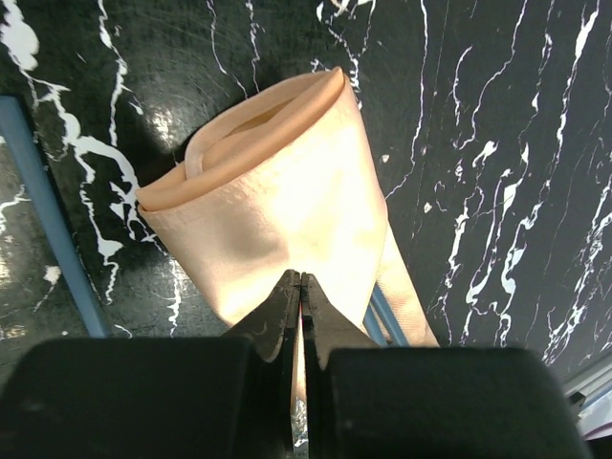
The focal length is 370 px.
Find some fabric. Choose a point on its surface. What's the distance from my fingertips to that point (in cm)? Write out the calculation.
Where the fingertips would meet: pixel (302, 281), depth ≈ 14.9 cm
Fabric: pixel (273, 193), depth ≈ 12.8 cm
Forward = object depth - fingertip depth = 12.8 - 14.9 = -2.1 cm
Right of the fingertips ≈ -1.0 cm
Down from the fingertips ≈ -3.3 cm
Distance = √(forward² + right² + down²) = √((-2.1)² + (-1.0)² + (-3.3)²) = 4.0 cm
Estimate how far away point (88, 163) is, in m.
0.129
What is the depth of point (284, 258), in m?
0.152
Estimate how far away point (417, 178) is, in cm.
20.9
